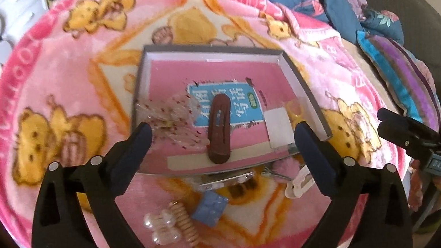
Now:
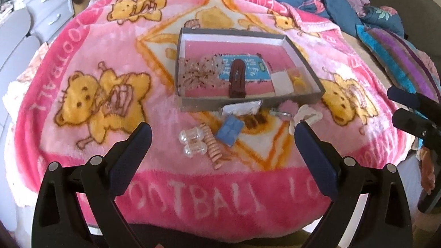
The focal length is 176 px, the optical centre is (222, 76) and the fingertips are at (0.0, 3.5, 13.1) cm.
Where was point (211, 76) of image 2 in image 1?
[182, 128]
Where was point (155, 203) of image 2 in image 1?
out of view
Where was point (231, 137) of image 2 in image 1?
[212, 219]
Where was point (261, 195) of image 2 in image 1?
out of view
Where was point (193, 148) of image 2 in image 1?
[163, 237]
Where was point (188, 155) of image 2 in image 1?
[157, 243]
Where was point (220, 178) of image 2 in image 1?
out of view
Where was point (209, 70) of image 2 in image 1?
[179, 118]
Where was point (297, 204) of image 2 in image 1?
out of view
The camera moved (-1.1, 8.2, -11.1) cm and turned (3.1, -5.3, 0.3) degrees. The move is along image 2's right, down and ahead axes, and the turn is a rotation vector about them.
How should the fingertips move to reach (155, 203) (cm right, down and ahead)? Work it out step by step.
Match in image 1: out of view, so can't triangulate
Estimated depth ≈ 17.4 cm
Right of the camera ≈ -8.8 cm
Down from the camera ≈ 16.7 cm
From the fingertips = (right, down, depth) - fingertips = (-8.8, 16.7, 17.4) - (0.0, 3.5, 13.1) = (-8.8, 13.2, 4.3) cm
Would closing now pinch that exact spot? no
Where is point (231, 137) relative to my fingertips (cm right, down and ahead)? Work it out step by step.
Match in image 1: (212, 219)
Lens distortion: too large to triangulate
Estimated depth ≈ 25.2 cm
Right of the camera ≈ 1.4 cm
Down from the camera ≈ 9.2 cm
From the fingertips = (right, down, depth) - fingertips = (1.4, 9.2, 25.2) - (0.0, 3.5, 13.1) = (1.4, 5.7, 12.1) cm
Would closing now pinch that exact spot? no
